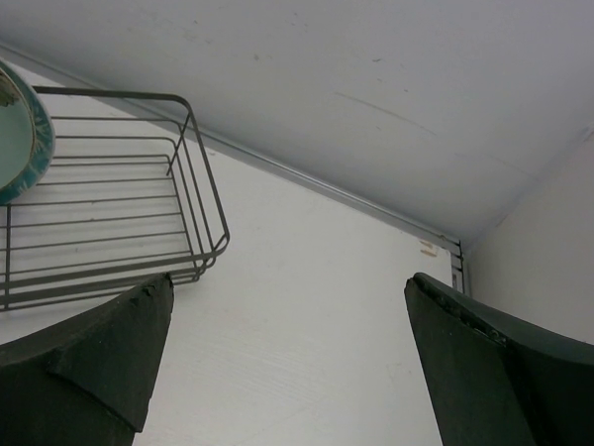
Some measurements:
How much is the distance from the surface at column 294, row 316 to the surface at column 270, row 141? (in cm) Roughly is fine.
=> 32
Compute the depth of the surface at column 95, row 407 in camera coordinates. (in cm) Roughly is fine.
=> 9
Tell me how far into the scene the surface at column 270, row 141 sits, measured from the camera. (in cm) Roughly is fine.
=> 67
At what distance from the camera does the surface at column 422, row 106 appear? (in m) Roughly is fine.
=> 0.57
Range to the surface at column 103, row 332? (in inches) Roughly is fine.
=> 4
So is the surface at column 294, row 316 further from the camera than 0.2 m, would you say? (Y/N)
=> Y.
